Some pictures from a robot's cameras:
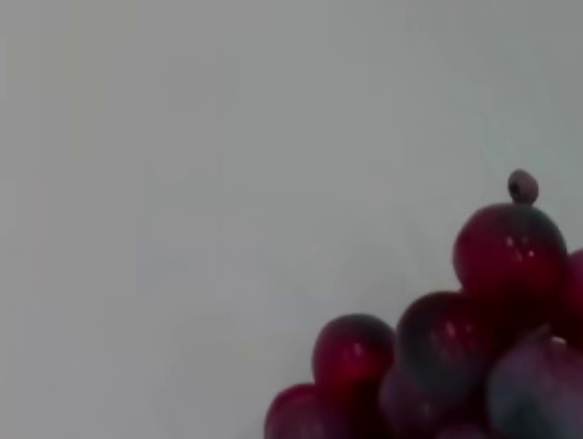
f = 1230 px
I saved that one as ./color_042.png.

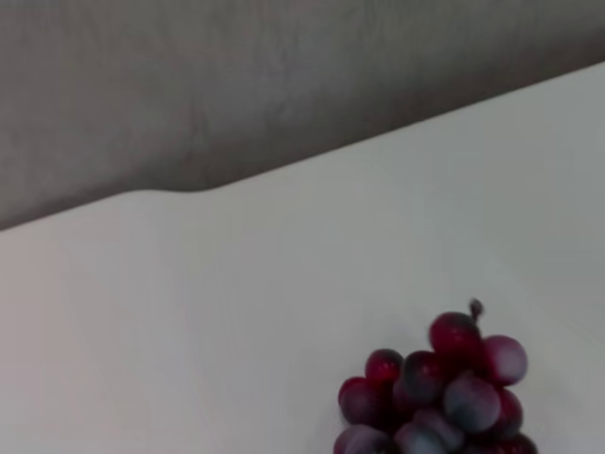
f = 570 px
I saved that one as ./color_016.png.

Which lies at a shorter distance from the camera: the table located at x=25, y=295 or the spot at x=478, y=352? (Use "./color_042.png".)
spot at x=478, y=352
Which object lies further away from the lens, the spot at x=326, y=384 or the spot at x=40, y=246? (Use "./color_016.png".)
spot at x=40, y=246
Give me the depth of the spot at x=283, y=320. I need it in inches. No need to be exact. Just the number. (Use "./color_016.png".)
12
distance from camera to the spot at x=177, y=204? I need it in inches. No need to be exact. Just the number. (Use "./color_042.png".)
12
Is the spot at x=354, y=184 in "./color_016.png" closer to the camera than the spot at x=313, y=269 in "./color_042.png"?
no
